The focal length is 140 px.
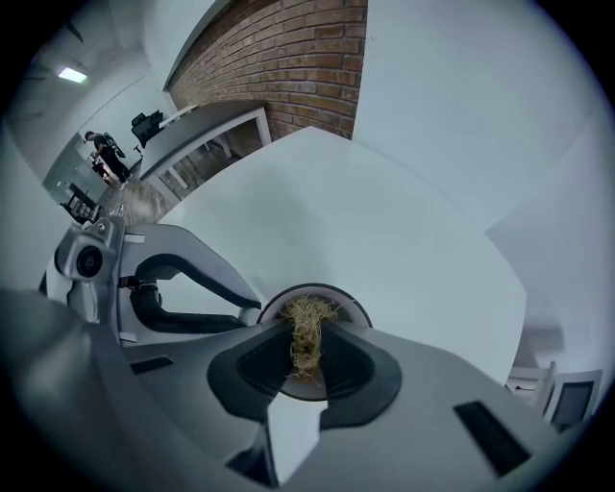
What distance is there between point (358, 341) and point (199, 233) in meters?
0.29

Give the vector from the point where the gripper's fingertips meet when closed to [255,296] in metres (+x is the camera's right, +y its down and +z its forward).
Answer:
(-0.037, -0.012, 0.006)

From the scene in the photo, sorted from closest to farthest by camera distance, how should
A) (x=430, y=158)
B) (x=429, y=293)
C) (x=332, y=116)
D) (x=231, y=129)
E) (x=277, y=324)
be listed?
(x=277, y=324)
(x=429, y=293)
(x=430, y=158)
(x=332, y=116)
(x=231, y=129)

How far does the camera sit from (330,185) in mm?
265

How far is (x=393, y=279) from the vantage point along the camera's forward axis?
190mm

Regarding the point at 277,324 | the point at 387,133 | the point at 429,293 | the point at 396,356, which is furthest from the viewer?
the point at 387,133

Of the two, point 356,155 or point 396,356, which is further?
point 356,155

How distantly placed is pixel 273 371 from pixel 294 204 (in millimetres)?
233

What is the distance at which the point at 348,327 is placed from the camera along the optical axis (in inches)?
3.69

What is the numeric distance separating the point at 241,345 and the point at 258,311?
0.154 feet

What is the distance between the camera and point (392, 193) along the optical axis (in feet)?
0.84

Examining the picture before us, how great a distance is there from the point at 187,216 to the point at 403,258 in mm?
405

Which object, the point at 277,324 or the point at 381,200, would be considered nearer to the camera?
the point at 277,324

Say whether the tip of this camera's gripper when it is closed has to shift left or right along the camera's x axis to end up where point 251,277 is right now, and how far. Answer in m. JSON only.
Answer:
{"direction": "left", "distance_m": 0.075}

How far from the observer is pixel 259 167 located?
296 mm

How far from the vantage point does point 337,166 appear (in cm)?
28.9

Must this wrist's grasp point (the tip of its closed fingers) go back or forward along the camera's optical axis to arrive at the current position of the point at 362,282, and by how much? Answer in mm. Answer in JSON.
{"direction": "forward", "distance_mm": 84}

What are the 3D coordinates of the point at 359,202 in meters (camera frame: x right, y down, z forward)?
(0.093, -0.080, 0.247)

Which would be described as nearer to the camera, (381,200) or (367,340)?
(367,340)

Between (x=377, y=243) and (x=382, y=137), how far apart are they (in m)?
0.27

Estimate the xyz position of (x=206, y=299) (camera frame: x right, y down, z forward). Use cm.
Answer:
(-15.5, 8.0, 18.7)

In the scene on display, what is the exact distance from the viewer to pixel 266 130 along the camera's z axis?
763mm

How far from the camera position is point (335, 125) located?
0.50m

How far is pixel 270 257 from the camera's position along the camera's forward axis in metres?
0.21

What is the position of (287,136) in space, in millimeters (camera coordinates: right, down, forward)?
(-58, -310, 352)

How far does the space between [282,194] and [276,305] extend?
8.28 inches

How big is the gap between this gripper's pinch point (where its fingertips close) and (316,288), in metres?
0.03
